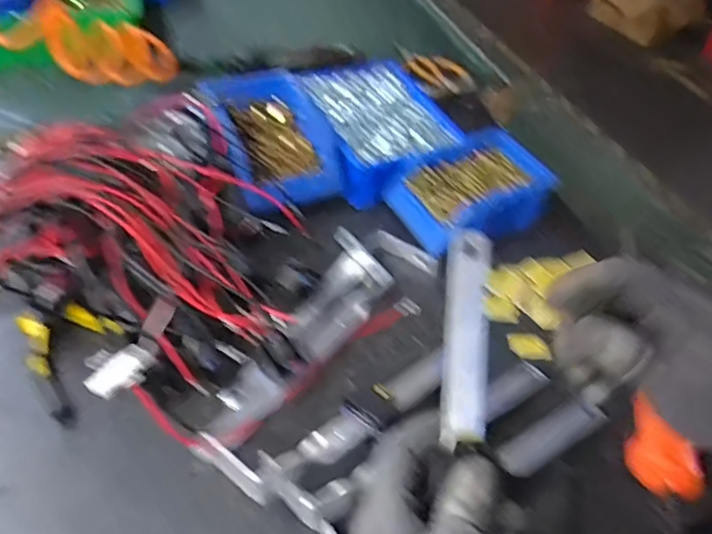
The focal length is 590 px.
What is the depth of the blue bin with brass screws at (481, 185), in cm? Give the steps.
Endpoints: (405, 226), (542, 163)
Physical span ~ 16.6 cm
Span in pixels = sqrt((542 - 405)**2 + (226 - 163)**2) = 151 px
Depth = focal length * physical span / span in pixels = 590 * 16.6 / 151 = 64.9 cm
